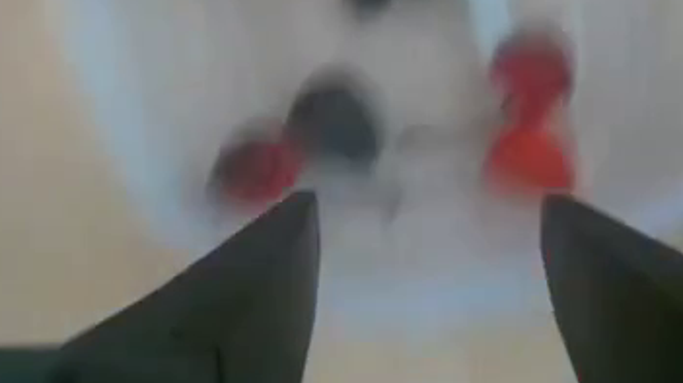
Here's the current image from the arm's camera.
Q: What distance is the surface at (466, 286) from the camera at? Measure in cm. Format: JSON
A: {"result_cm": 19.1}
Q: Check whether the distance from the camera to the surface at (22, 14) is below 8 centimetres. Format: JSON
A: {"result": false}
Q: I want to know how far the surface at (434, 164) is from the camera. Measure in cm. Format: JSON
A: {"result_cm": 18.8}
